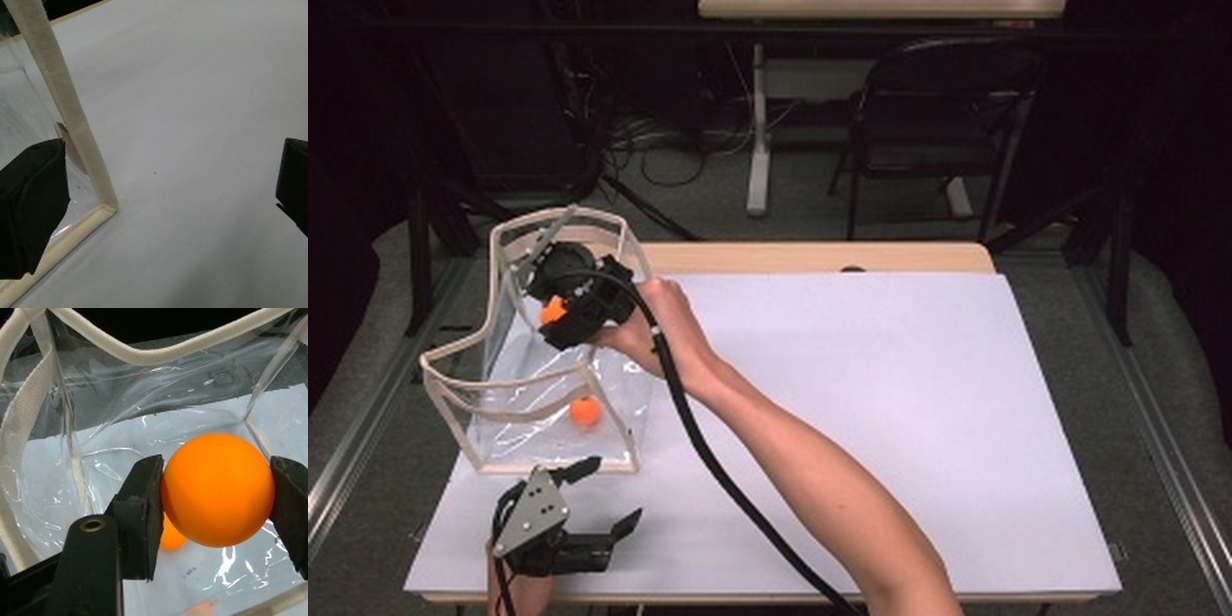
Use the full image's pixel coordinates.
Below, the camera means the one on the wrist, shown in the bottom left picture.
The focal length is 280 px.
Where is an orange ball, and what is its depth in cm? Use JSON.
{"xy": [217, 489], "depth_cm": 8.0}
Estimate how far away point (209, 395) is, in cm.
39.1
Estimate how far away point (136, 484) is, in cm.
8.0
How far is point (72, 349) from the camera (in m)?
0.188
